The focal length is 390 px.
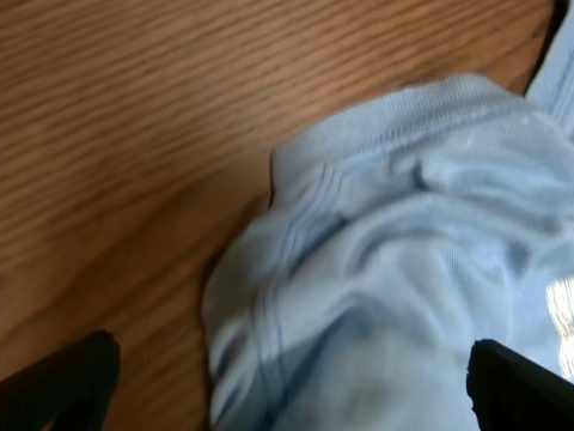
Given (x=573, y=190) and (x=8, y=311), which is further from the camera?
(x=573, y=190)

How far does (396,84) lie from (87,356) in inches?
5.61

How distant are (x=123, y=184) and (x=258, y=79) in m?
0.066

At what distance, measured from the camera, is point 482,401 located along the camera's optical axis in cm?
8.8

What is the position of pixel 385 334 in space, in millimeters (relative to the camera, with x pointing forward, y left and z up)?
(161, -41, -50)

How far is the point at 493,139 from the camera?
0.544 feet

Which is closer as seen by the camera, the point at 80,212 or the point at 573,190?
the point at 80,212

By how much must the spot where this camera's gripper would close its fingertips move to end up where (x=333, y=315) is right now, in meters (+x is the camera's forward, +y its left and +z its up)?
(0.065, -0.018, -0.007)

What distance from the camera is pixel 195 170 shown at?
15.2cm

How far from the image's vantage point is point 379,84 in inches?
6.20

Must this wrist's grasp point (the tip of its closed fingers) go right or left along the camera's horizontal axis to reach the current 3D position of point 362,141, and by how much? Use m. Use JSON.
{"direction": "right", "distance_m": 0.030}

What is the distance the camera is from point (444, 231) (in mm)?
167

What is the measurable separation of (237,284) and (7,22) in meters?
0.126

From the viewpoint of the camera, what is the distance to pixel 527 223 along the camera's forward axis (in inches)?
6.75

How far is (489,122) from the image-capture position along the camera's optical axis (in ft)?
0.541

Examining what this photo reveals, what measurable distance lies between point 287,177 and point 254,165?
14 millimetres

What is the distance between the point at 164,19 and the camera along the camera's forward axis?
0.478 ft

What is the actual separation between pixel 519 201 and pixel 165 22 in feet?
0.542

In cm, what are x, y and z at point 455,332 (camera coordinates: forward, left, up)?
(16.8, -7.4, -5.1)

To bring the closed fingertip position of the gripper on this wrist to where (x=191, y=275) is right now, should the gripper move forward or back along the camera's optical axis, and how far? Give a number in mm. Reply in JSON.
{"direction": "forward", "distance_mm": 60}

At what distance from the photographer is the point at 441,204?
16.5 cm

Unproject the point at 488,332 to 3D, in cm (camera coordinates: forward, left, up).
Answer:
(17.2, -9.1, -5.3)

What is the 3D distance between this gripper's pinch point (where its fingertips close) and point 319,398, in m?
0.075

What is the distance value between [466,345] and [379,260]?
5.7cm
